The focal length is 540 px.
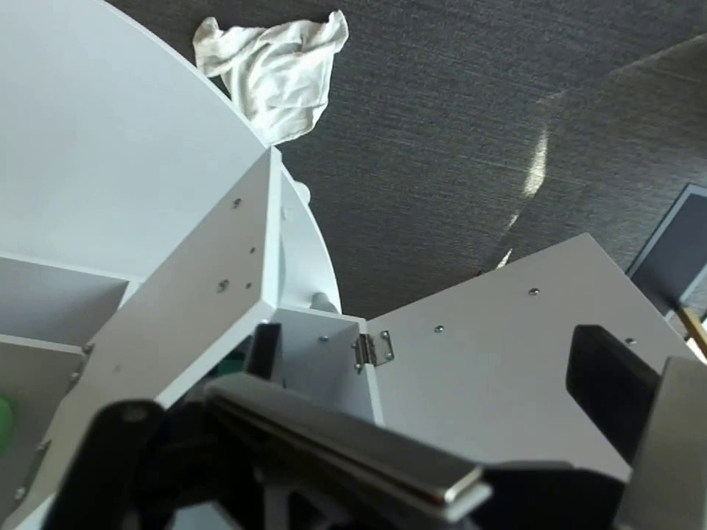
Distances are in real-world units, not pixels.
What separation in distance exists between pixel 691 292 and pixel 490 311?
1565 mm

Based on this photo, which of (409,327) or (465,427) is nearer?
(465,427)

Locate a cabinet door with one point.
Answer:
[184,294]

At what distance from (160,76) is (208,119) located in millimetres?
58

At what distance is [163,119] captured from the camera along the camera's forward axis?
53.0cm

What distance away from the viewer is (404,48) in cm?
125.9

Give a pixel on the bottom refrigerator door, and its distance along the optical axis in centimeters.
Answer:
[500, 353], 51.5 centimeters

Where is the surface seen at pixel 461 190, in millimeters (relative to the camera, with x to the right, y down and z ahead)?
(290, -203, 1482)

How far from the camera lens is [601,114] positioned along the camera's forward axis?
1.413 m

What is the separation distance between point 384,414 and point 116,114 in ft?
1.282

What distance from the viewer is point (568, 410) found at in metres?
0.452

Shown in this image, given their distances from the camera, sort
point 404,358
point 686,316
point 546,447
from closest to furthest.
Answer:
point 546,447 < point 404,358 < point 686,316

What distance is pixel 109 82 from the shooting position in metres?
0.504

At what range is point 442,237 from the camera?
1.558 m

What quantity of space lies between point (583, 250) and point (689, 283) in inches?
58.16

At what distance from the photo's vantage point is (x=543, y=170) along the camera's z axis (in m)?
1.481

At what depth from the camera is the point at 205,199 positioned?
1.912ft

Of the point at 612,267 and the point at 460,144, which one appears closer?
the point at 612,267

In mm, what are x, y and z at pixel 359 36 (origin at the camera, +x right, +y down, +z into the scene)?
(13, -520, 1233)
